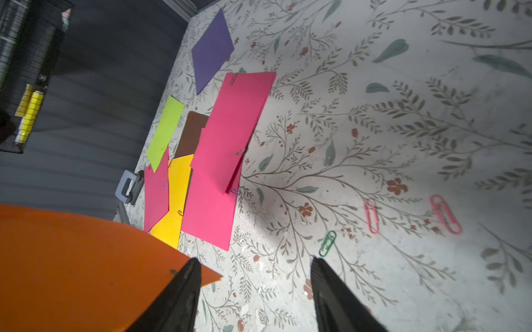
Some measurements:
### How far in front of the end effector tip, along its axis, is the green paperclip at x=329, y=239? (Unit: centimeters)
7.6

### quick check: the green paperclip at x=329, y=239 left or right of the tool tip
right

